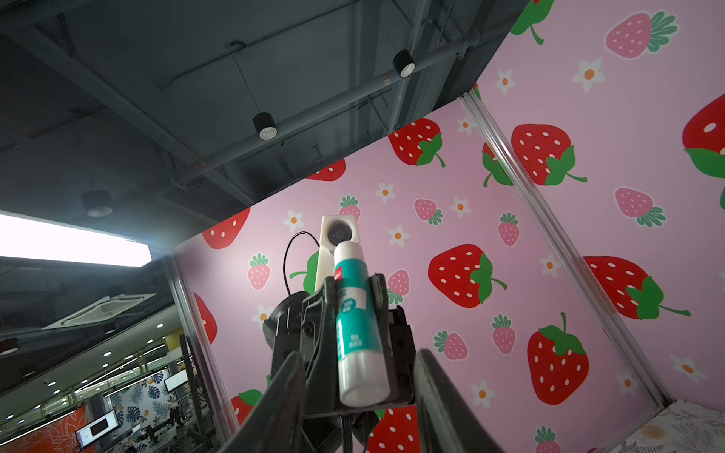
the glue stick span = 7.6 cm
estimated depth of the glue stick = 9.9 cm
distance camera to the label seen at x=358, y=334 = 10.7 cm
